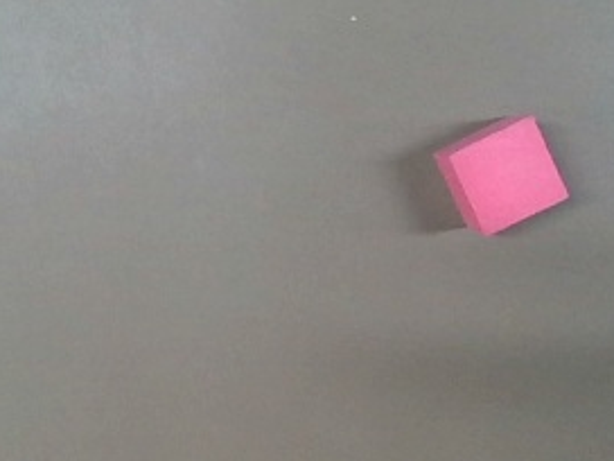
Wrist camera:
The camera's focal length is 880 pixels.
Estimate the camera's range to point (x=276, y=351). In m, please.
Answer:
roughly 0.653 metres
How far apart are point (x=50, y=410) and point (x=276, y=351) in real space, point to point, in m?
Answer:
roughly 0.180 metres
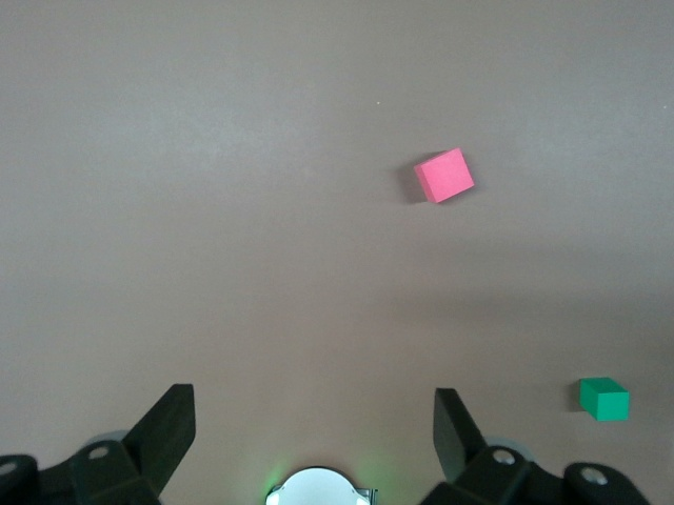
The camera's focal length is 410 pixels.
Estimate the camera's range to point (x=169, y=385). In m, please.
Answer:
roughly 0.713 metres
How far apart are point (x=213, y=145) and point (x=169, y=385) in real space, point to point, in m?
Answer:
roughly 0.420 metres
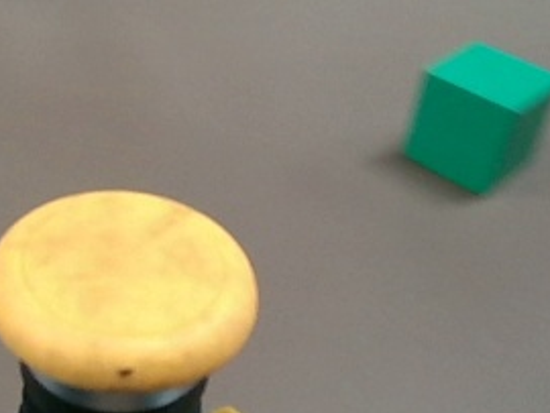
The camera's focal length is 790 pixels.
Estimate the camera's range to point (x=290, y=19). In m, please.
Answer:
roughly 0.529 metres
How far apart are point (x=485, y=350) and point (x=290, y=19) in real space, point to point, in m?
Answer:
roughly 0.286 metres
